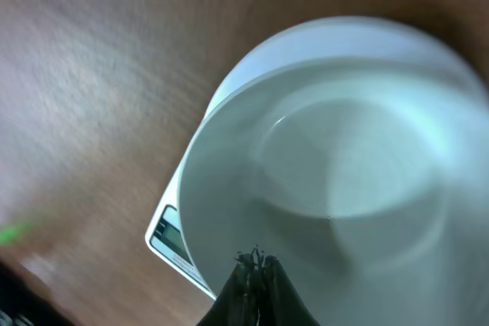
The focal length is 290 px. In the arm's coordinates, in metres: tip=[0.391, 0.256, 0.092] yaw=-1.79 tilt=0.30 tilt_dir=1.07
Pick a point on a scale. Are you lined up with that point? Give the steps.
Scale: at (338, 36)
Spot straight below the gripper: (300, 185)
Offset right in the image ≈ 0.014 m
Offset up in the image ≈ 0.073 m
Image right, in the arm's axes = (cos(yaw), sin(yaw)) = (cos(-1.79), sin(-1.79)) = (-0.217, -0.976)
Image up, in the arm's axes = (-sin(yaw), cos(yaw)) = (0.976, -0.217)
Move = offset right × image right + offset up × image up = 0.014 × (-0.217, -0.976) + 0.073 × (0.976, -0.217) = (0.068, -0.030) m
Target = tip + move = (0.391, 0.256) + (0.068, -0.030) = (0.459, 0.226) m
Length of the move = √(0.068² + (-0.030)²) = 0.074 m
Lined up (within 0.02 m)? 0.074 ≥ 0.02, so no
